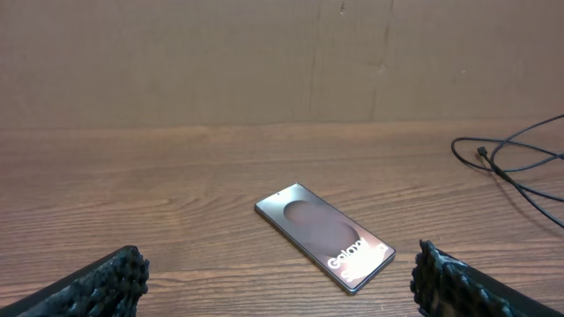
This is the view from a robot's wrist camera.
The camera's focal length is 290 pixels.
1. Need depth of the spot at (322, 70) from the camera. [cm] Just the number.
59.6
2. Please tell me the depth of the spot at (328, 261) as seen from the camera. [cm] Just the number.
29.8
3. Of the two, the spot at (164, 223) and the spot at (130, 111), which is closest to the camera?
spot at (164, 223)
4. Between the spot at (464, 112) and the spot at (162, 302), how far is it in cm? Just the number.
73.8
